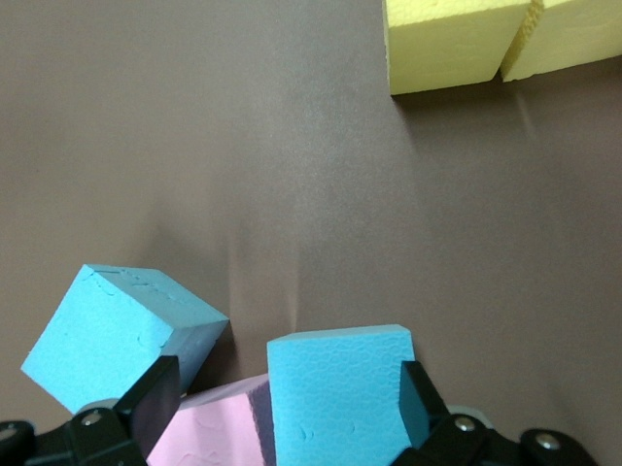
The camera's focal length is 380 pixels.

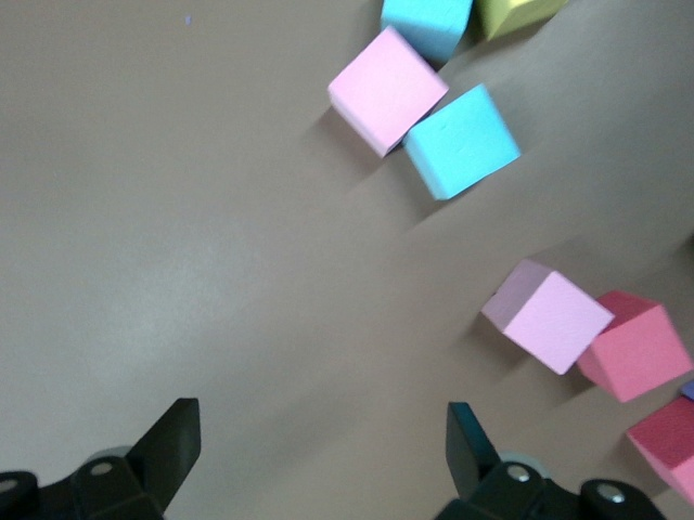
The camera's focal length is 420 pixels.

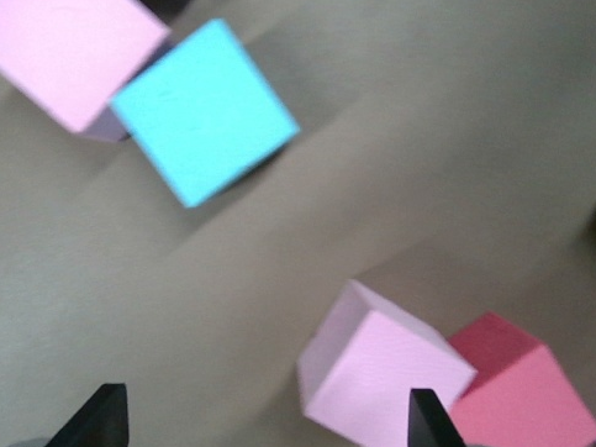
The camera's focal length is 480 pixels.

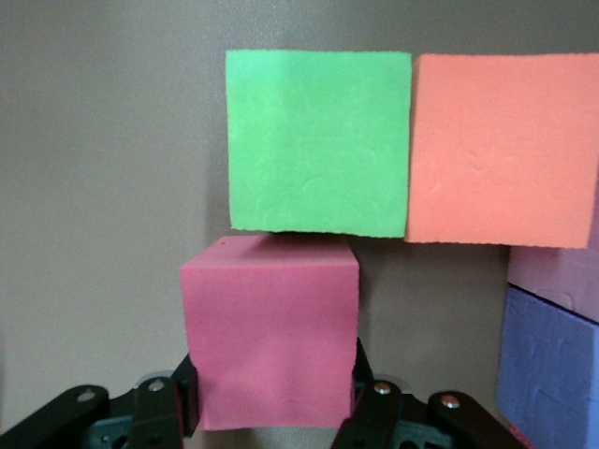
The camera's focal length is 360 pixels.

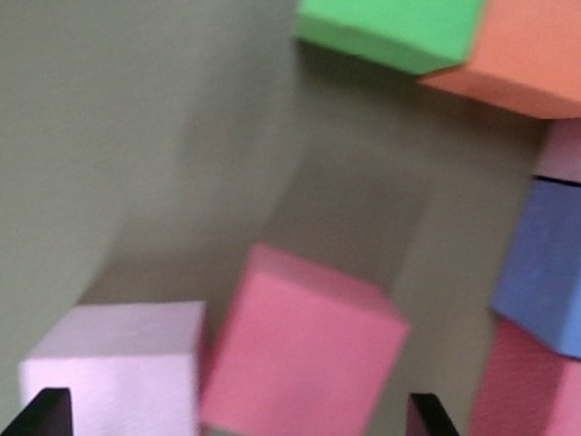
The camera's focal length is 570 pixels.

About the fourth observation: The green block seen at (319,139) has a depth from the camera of 4.6 inches.
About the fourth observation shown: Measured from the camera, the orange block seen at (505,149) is 4.5 inches away.
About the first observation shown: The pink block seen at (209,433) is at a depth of 6.3 inches.
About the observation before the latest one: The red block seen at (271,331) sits 4.7 inches from the camera.
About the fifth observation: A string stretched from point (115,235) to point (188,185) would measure 1.6 inches.
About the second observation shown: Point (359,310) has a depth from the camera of 15.2 inches.
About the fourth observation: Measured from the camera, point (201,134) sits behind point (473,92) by 2.7 inches.
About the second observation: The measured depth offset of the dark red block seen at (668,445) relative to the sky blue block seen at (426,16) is 2.3 inches.
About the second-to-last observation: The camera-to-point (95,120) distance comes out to 7.2 inches.
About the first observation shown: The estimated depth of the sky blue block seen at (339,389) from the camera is 5.9 inches.
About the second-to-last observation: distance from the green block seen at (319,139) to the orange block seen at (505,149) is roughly 2.3 inches
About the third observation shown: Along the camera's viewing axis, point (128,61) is 8.1 inches out.
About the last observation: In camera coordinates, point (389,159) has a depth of 10.1 inches.
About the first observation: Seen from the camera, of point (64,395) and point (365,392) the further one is point (64,395).
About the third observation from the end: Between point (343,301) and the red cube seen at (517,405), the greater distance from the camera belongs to point (343,301).
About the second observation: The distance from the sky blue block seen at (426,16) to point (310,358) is 11.6 inches.
